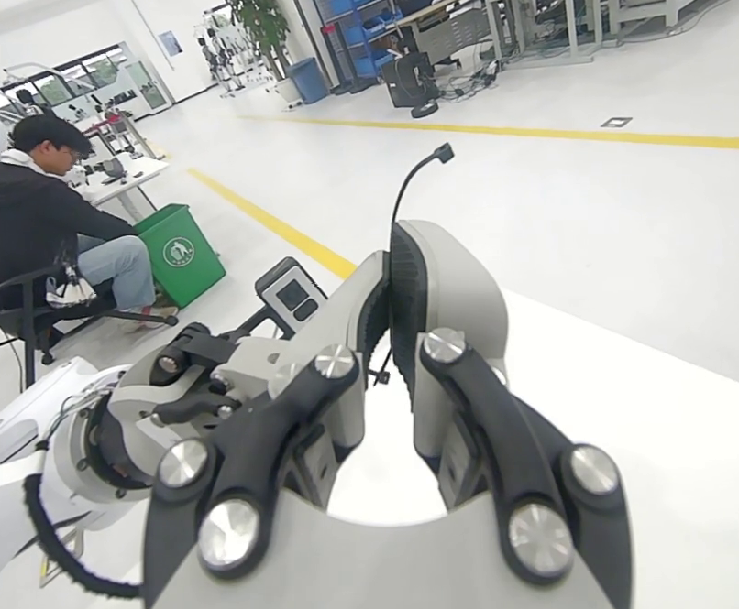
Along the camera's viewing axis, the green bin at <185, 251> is 2.22 m out.
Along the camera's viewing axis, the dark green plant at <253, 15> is 4.57 m out.
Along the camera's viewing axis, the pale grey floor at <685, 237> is 1.35 m out.
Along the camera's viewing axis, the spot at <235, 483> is 0.07 m out.
